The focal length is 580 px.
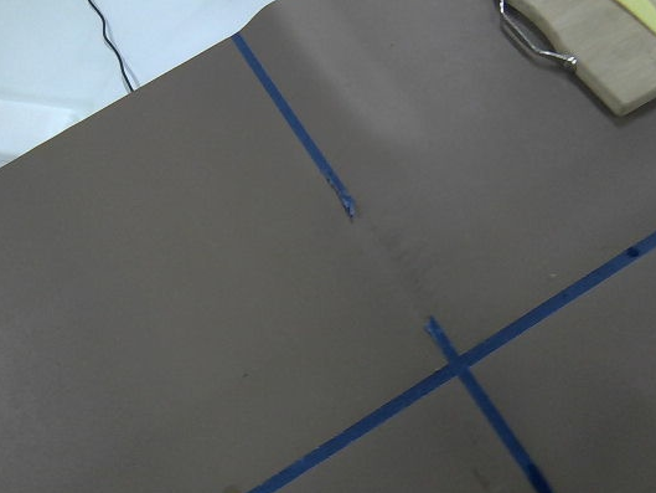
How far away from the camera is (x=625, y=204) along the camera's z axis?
441 millimetres

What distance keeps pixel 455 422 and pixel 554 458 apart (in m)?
0.07

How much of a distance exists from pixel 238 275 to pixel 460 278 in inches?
7.23

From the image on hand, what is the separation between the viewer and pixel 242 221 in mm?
509

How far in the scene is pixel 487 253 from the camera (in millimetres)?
451

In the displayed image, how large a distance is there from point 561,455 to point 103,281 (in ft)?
1.29

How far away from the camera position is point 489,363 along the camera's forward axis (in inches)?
16.52

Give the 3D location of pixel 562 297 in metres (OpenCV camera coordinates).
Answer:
(0.175, 0.038, 0.426)

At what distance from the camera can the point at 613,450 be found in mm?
382

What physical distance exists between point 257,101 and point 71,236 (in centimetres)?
21.3

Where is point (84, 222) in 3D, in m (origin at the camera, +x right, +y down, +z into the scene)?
(-0.225, -0.022, 0.543)

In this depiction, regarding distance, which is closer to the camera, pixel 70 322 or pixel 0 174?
pixel 70 322

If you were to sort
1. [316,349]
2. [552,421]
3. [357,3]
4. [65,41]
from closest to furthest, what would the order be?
1. [552,421]
2. [316,349]
3. [357,3]
4. [65,41]

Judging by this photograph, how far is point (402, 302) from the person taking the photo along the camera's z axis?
0.45 metres

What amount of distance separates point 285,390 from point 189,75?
1.091ft

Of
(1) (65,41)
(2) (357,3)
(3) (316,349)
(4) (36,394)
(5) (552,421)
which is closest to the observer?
(5) (552,421)

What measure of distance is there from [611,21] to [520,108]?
0.357 feet

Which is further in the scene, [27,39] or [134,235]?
[27,39]

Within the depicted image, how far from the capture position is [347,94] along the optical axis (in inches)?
21.08

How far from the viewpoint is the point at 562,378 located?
405 mm

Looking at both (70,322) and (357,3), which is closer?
(70,322)

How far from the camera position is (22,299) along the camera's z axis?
52.6 cm

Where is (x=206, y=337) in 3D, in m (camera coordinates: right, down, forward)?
(-0.098, 0.073, 0.475)
